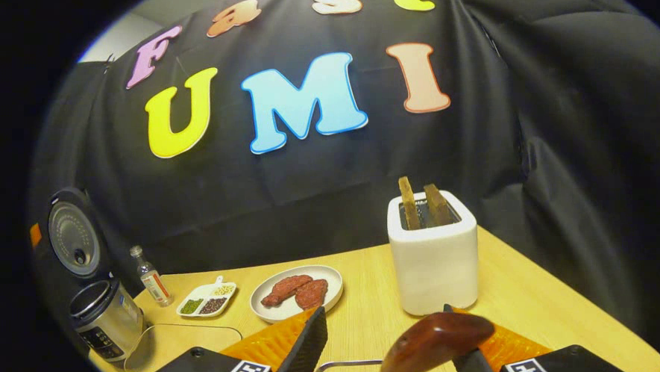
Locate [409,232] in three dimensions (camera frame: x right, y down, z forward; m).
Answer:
(0.096, 0.064, 0.273)

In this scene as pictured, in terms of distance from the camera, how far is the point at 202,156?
0.69m

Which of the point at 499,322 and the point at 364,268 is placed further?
the point at 364,268

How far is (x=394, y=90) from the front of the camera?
0.68 meters

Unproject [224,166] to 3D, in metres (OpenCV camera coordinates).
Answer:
(-0.331, -0.073, 0.691)

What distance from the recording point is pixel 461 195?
2.302 feet

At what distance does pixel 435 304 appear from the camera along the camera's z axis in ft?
0.91

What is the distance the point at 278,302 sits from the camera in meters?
0.42

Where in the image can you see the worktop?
[560,311]

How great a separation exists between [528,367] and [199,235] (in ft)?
2.81

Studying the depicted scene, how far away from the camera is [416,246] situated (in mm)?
265

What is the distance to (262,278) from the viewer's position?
58.4cm

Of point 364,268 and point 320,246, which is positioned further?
point 320,246

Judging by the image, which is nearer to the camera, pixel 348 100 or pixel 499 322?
pixel 499 322

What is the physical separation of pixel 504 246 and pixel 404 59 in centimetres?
71.1

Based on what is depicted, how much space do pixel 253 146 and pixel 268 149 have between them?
0.173ft

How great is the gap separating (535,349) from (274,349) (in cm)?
11.7

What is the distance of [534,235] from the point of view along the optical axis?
1.711 feet
